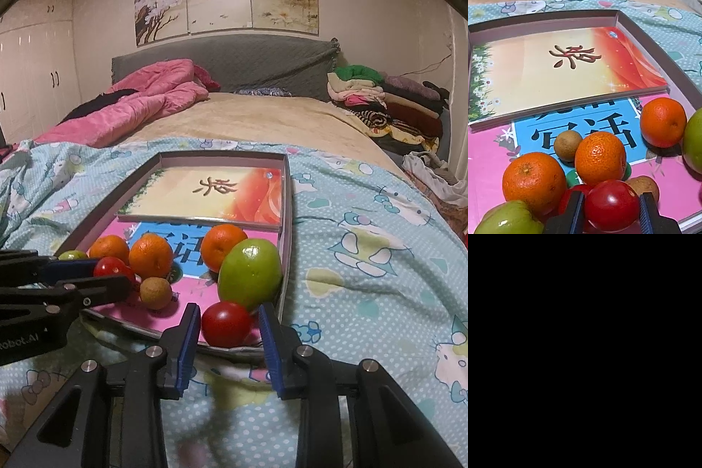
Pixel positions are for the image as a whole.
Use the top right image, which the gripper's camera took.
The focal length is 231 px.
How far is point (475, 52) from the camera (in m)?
0.226
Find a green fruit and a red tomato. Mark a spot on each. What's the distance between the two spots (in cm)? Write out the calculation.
Green fruit: at (504, 233), depth ≈ 9.6 cm
Red tomato: at (612, 210), depth ≈ 10.6 cm
Offset across the image ≈ 5.3 cm
Depth offset = 10.6 − 9.6 = 1.0 cm
Total distance = √(offset across the image² + depth offset²) = √(5.3² + 1.0²) = 5.4 cm
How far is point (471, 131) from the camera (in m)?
0.172
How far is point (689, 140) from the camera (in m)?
0.169
